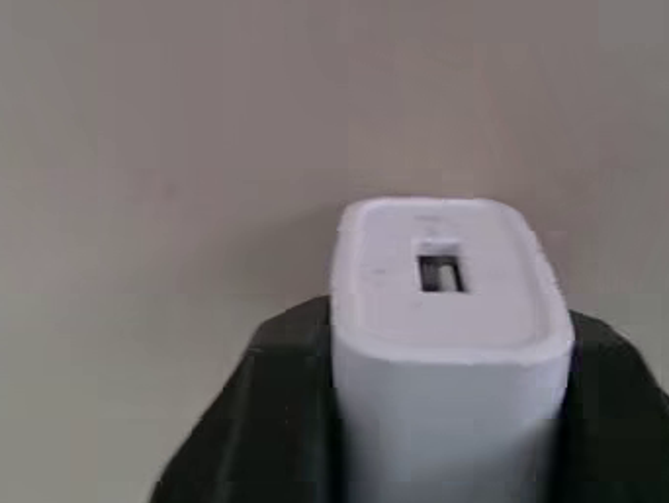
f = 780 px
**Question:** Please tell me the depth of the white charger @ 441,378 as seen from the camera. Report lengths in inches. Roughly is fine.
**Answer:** 3 inches

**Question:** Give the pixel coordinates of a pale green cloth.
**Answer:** No pale green cloth in view

